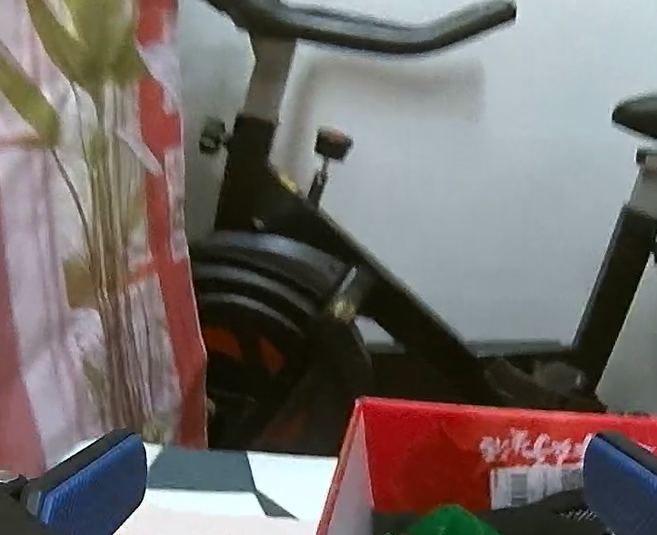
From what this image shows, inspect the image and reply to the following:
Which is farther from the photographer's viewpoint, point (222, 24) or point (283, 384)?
point (222, 24)

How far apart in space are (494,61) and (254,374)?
26.81 inches

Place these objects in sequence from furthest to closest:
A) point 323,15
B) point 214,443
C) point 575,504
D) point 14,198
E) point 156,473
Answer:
1. point 214,443
2. point 323,15
3. point 156,473
4. point 14,198
5. point 575,504

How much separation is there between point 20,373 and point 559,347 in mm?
821

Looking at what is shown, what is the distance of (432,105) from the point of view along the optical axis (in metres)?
1.19

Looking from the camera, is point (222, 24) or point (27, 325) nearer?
point (27, 325)

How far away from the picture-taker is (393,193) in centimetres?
125.2

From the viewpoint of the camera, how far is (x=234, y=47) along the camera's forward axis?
3.881 feet

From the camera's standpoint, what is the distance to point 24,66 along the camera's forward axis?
0.51 meters

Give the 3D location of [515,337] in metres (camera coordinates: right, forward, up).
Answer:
(0.369, 1.307, -0.137)

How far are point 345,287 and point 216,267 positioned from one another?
0.20m

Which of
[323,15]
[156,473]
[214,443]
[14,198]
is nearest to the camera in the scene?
[14,198]

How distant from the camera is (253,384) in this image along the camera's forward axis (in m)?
1.07

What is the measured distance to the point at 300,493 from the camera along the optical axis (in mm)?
587

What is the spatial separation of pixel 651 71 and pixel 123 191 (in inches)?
37.41

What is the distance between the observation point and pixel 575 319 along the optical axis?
1.28 meters

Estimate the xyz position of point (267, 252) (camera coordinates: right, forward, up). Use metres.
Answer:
(-0.090, 1.001, 0.022)

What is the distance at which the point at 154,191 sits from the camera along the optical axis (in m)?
0.80

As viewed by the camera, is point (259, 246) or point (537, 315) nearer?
point (259, 246)

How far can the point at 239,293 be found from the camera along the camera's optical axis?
1.03 meters

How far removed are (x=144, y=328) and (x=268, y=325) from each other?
0.29m

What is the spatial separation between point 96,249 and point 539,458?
0.46 meters

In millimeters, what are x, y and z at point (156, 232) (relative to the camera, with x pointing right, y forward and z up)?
(-210, 815, 43)
